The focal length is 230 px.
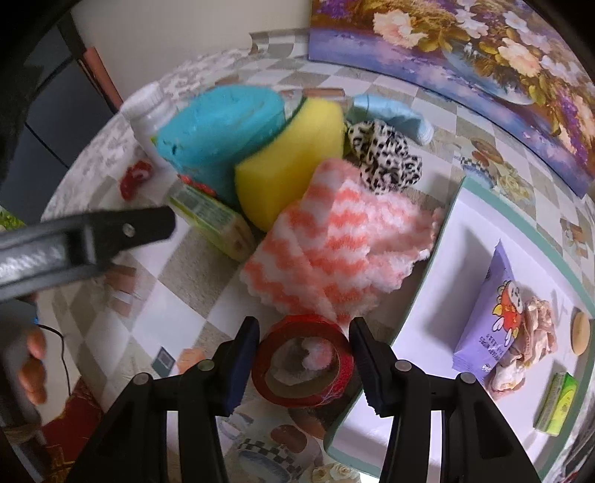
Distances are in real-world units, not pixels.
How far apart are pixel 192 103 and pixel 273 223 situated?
0.398ft

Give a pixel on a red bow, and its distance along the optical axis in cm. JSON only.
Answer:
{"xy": [135, 179], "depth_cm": 21.0}

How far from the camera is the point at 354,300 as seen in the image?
0.14 meters

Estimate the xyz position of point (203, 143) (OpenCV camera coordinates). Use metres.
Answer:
(-0.057, -0.069, 0.111)

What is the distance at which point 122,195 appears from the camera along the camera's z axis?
206 millimetres

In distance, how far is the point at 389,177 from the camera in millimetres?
135

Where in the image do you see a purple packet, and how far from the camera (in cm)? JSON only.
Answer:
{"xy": [487, 320], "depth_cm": 10.7}

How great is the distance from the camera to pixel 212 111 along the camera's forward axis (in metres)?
0.12

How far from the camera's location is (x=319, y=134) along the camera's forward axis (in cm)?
12.6

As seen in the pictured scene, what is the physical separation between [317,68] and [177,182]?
0.30 m

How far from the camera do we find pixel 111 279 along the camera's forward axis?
0.18 metres

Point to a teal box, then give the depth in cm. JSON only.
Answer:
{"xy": [219, 126], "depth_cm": 11.3}

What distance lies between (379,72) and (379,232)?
31.6 centimetres

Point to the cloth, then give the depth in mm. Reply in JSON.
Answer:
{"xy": [335, 245], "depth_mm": 141}

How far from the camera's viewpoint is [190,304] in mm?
166

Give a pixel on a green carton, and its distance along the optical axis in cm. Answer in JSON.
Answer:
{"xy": [211, 218], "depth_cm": 13.7}

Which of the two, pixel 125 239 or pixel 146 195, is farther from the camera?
pixel 146 195

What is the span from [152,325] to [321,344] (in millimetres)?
149

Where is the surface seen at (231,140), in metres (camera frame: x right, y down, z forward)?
(-0.039, -0.068, 0.111)

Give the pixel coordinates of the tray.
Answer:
(443, 237)

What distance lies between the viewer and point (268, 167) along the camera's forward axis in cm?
11.4

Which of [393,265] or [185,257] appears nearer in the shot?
[393,265]
